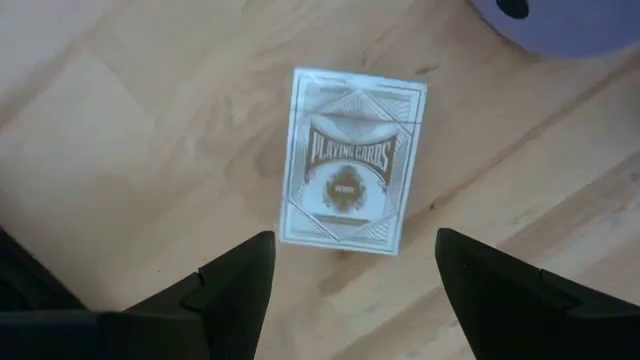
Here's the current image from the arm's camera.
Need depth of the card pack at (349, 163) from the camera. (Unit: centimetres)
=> It's 16.5 centimetres away.
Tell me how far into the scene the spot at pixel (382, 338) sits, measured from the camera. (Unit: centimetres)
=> Approximately 21.0 centimetres.
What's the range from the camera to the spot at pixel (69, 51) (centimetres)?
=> Roughly 17.7 centimetres.
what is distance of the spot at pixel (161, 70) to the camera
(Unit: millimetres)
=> I'd estimate 177 millimetres.
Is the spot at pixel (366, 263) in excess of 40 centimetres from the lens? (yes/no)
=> No.
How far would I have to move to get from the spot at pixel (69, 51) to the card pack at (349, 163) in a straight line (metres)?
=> Estimated: 0.166 metres.
